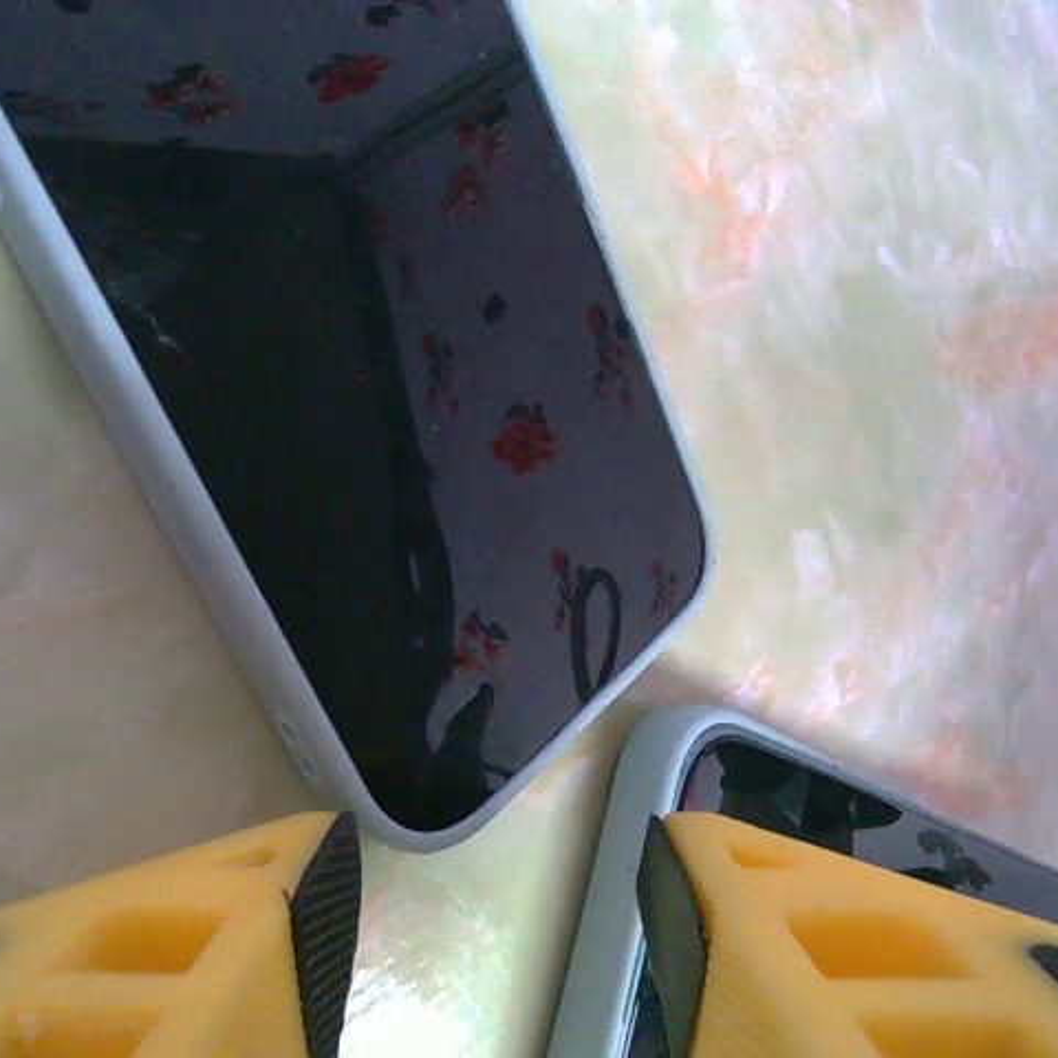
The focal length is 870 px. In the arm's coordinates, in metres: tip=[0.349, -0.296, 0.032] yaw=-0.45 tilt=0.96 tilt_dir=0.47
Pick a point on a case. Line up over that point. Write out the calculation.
Case: at (364, 397)
Going straight down, the gripper lands at: (462, 793)
Error right in the picture ≈ -0.017 m
Error up in the picture ≈ 0.043 m
Picture right, in the arm's axes = (cos(yaw), sin(yaw)) = (cos(-0.45), sin(-0.45)) = (0.900, -0.435)
Picture up, in the arm's axes = (-sin(yaw), cos(yaw)) = (0.435, 0.900)
Move = error right × picture right + error up × picture up = -0.017 × (0.900, -0.435) + 0.043 × (0.435, 0.900) = (0.003, 0.046) m
New position = tip + move = (0.349, -0.296) + (0.003, 0.046) = (0.352, -0.250) m
Length of the move = √(0.003² + 0.046²) = 0.046 m
Lined up before the move (within 0.02 m)? 0.046 ≥ 0.02, so no
